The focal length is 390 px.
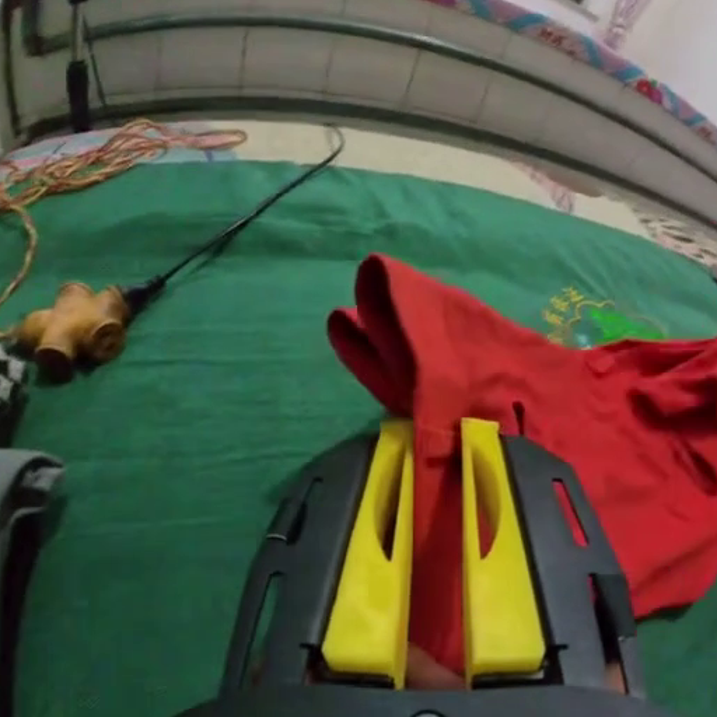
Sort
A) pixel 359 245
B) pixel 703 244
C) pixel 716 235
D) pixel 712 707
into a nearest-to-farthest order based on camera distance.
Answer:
pixel 712 707 → pixel 359 245 → pixel 703 244 → pixel 716 235

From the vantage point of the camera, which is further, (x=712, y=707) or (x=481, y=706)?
(x=712, y=707)

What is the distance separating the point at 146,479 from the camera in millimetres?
255

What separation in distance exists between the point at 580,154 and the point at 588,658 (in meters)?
1.536

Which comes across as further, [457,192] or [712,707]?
[457,192]

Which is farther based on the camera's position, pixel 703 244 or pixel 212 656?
pixel 703 244

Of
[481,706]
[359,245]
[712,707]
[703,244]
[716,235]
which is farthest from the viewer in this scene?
[716,235]

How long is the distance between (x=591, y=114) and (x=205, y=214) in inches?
49.56

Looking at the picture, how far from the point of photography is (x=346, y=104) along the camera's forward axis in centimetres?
102.2

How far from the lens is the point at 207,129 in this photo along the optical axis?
614mm

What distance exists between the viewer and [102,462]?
257 millimetres

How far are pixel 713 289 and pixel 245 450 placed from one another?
3.098 ft

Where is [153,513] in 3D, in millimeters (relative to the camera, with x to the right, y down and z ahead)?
(-144, 97, 241)

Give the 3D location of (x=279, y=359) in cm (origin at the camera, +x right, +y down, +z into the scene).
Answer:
(-6.6, -0.1, 33.1)

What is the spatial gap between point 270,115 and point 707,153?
5.274 feet

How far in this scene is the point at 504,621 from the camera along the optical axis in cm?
5.7

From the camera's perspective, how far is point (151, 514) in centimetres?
24.0

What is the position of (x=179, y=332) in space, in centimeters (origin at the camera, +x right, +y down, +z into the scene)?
(-15.8, -2.7, 34.0)

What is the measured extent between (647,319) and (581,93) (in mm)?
956

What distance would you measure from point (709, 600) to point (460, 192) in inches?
23.90

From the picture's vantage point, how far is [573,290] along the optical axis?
483mm

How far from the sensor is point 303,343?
345 millimetres

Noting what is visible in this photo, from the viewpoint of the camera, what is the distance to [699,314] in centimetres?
55.1
